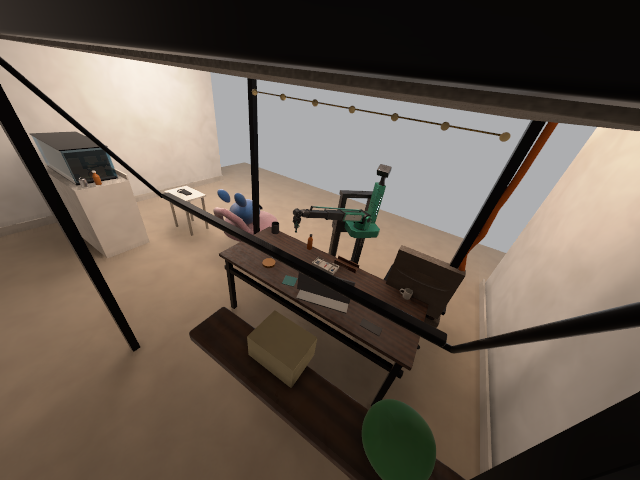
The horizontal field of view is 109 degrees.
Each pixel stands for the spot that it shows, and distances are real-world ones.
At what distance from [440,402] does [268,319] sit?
2300 mm

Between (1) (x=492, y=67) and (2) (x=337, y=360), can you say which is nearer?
(1) (x=492, y=67)

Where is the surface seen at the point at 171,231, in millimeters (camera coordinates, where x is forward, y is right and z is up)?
(3700, -2419, 138)

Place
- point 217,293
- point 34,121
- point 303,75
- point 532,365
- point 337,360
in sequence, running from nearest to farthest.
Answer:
point 303,75, point 532,365, point 337,360, point 217,293, point 34,121

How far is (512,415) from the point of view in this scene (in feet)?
5.600

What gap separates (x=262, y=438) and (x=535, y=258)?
10.018 feet

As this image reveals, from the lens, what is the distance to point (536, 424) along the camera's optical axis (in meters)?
1.464

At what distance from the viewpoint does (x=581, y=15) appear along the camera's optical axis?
0.137 m

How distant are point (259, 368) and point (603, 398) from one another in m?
1.747

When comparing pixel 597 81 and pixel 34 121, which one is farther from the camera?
pixel 34 121

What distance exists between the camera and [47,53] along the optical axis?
2.892 m

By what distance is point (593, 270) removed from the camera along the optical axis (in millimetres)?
1561

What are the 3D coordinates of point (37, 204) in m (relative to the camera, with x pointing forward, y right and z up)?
(3.310, -4.117, 0.517)

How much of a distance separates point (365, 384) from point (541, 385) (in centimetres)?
127.7

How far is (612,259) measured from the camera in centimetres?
145.1

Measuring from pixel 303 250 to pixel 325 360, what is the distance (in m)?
1.120

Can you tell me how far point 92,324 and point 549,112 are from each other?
3.347 metres

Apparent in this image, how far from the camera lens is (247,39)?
0.833 feet

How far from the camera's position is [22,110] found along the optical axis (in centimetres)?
289.6

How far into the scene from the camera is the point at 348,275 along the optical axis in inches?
85.74

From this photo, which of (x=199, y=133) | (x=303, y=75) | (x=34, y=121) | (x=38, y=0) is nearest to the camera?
(x=303, y=75)

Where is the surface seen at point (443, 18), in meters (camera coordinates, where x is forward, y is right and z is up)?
(0.167, 0.091, 0.163)

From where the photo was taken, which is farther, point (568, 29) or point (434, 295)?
point (434, 295)
